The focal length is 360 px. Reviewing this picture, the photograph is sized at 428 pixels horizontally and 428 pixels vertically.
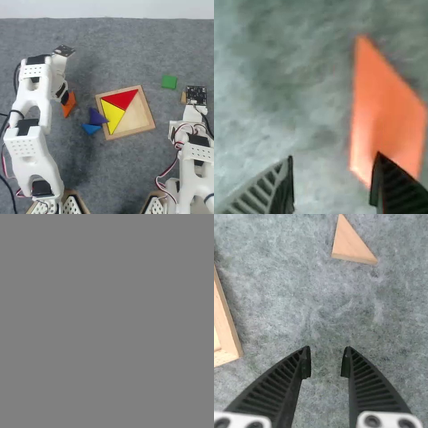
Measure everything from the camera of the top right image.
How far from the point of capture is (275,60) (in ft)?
0.39

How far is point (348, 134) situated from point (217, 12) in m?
0.06

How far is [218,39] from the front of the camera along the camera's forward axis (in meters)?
0.12

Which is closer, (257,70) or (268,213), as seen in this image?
(268,213)

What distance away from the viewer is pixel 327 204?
135 mm

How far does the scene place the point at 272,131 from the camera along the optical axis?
12.6 cm

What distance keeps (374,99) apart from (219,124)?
54mm

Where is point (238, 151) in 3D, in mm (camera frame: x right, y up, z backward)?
(-30, -16, -129)

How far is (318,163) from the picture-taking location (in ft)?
0.42

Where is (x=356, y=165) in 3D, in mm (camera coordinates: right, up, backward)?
(13, -21, -130)

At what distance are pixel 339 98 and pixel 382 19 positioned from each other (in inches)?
1.16

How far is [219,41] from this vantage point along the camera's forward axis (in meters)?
0.12

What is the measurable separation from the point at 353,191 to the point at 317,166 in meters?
0.02

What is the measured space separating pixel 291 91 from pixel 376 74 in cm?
2.9

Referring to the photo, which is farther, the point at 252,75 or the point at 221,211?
the point at 252,75

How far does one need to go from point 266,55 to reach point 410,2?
0.05 m

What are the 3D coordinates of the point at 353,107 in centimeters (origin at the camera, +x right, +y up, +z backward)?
(1.1, 0.0, -12.4)

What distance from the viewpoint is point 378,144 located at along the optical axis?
0.13 m

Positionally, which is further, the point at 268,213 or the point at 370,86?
the point at 370,86

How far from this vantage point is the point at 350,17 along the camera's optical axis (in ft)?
0.38

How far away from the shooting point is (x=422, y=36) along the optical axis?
0.12 meters
